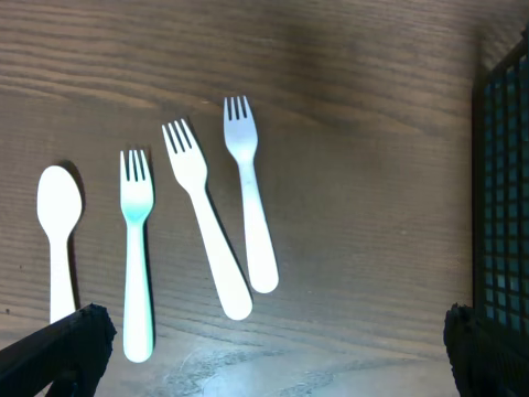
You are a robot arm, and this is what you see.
* **the white spoon at [57, 189] offset left or right of the jaws (inches):** 6.7 left
* **the white spoon at [57, 189] approach depth from the jaw tips (inches):** 7.2
